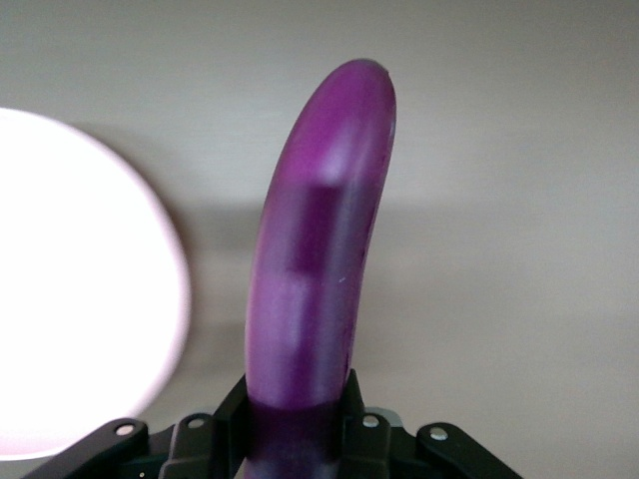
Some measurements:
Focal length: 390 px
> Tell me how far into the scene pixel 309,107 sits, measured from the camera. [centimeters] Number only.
11.7
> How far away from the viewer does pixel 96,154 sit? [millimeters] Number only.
214
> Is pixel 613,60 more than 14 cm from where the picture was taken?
Yes
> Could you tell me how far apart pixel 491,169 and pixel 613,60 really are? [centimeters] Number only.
9.8
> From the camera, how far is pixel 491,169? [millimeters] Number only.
242
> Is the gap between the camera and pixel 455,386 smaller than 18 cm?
No
